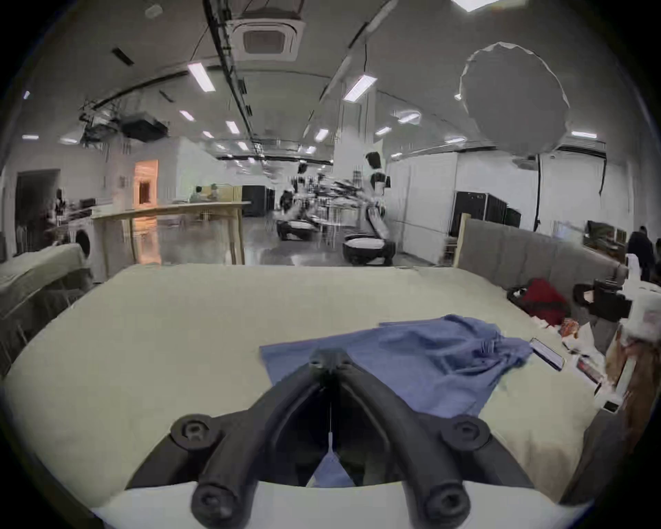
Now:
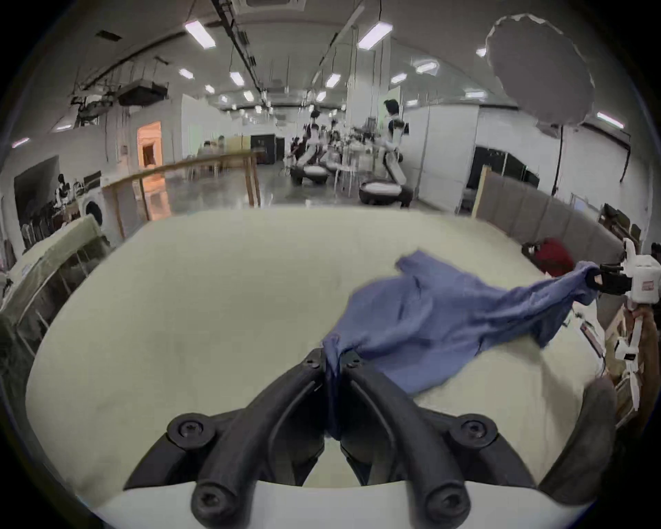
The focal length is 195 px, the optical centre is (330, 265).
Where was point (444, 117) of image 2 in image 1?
[425, 167]
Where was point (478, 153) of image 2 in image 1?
[459, 198]
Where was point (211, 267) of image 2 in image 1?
[172, 327]
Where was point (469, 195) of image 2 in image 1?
[452, 243]
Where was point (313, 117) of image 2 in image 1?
[300, 172]
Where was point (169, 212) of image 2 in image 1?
[158, 254]
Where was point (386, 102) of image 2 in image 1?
[368, 155]
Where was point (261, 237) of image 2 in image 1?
[226, 300]
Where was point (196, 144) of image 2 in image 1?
[189, 188]
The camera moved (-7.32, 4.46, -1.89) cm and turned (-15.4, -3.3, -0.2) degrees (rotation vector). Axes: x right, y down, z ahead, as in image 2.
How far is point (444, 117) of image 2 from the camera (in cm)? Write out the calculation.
Same point in image 1: (425, 167)
Lens distortion: too large to triangulate
Estimated depth ≈ 210.3 cm
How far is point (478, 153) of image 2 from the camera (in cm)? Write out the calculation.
Same point in image 1: (459, 198)
Lens distortion: too large to triangulate
Estimated depth ≈ 300.4 cm
